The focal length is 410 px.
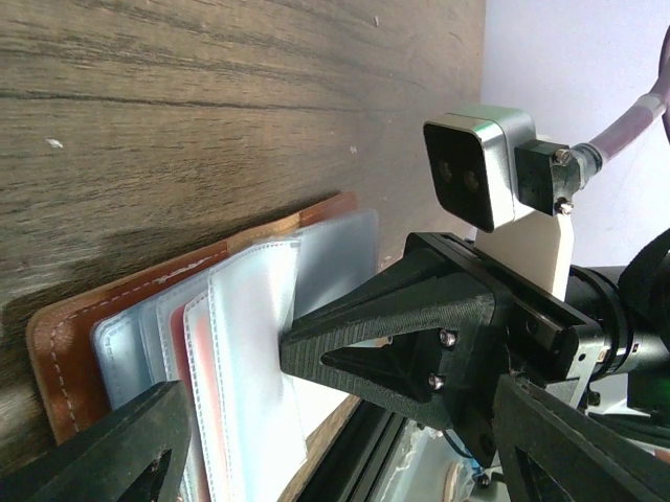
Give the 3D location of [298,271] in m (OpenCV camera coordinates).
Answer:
(-0.015, 0.006, 0.157)

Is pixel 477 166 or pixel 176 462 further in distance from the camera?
pixel 477 166

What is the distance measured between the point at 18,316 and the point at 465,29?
0.503 m

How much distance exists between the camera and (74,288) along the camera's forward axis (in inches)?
3.55

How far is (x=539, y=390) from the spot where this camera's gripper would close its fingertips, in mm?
42

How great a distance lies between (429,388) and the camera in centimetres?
16.7

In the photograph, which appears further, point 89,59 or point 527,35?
point 527,35

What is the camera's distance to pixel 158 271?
0.107m

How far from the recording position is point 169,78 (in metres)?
0.107

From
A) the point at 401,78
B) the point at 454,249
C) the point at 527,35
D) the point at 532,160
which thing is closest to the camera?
the point at 532,160

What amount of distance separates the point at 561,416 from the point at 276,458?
116 millimetres

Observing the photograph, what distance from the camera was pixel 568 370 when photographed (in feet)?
0.456

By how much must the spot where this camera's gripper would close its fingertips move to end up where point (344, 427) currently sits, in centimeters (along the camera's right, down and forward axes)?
(0.3, 7.4, 16.1)

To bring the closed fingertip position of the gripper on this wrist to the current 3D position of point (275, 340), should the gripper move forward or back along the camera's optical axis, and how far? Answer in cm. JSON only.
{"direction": "forward", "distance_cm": 5.2}

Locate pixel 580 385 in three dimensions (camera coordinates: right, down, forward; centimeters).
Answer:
(8.6, 4.7, 14.5)

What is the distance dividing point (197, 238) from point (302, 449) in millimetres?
106

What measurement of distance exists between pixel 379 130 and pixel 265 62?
0.117 m

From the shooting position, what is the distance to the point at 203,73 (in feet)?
0.387

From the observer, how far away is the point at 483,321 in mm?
153

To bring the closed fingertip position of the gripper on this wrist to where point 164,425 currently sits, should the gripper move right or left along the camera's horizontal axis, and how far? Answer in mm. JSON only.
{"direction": "left", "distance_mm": 35}

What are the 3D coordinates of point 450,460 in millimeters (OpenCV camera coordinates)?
(185, 344, 678)

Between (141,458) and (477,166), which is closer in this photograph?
(141,458)

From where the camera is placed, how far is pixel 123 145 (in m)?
0.097

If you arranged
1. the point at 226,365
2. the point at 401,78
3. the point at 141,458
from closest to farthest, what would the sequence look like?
the point at 141,458
the point at 226,365
the point at 401,78

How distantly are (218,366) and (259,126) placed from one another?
0.082 metres

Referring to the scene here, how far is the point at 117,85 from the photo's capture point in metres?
0.095

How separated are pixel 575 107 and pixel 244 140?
2.066ft
